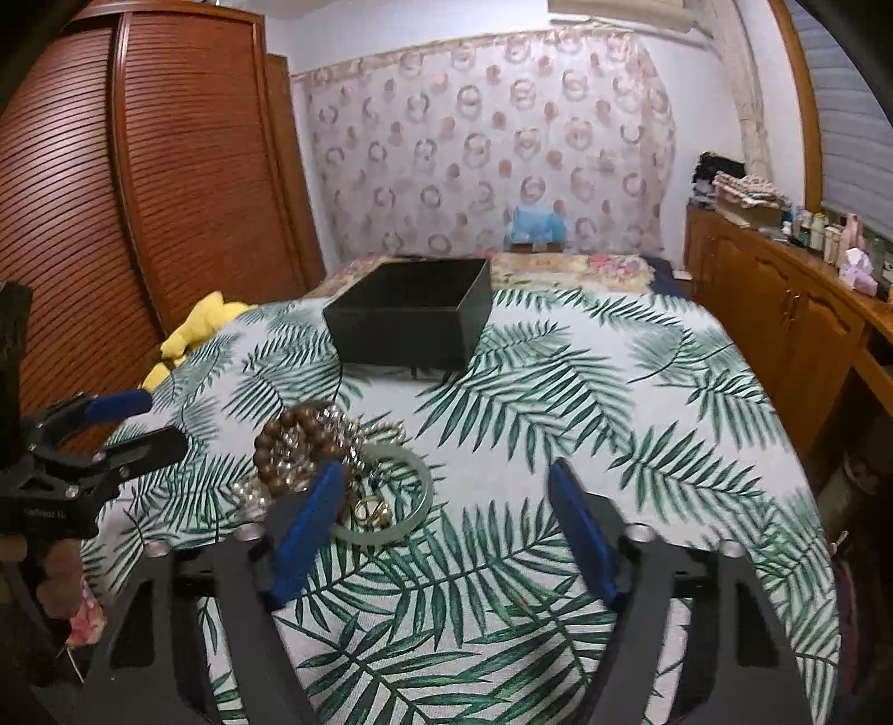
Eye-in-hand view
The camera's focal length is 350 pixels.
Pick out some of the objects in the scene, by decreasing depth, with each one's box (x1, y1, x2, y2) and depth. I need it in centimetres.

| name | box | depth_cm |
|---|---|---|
| patterned curtain | [304, 27, 675, 262] | 156.6 |
| yellow plush toy | [142, 291, 253, 392] | 65.9 |
| black box | [323, 259, 492, 371] | 25.8 |
| gold ring | [353, 495, 392, 528] | 17.6 |
| jade bangle | [330, 443, 434, 546] | 17.0 |

